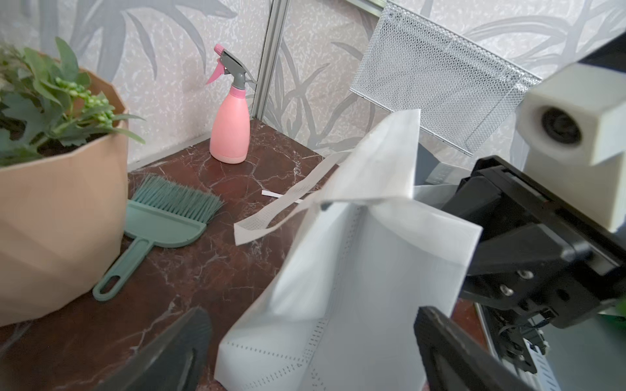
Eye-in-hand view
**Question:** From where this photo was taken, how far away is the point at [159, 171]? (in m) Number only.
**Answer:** 0.411

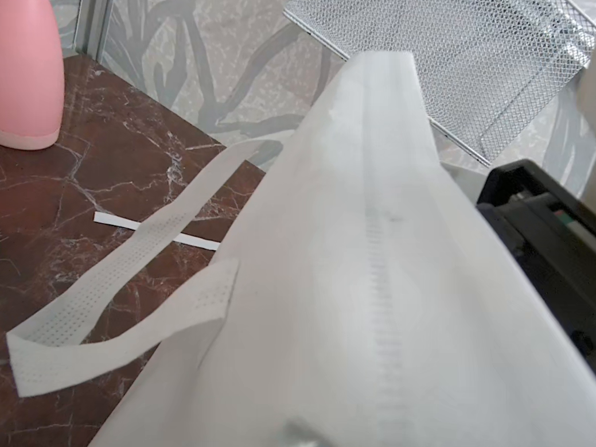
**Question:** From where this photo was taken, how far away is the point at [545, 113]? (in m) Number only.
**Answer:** 0.632

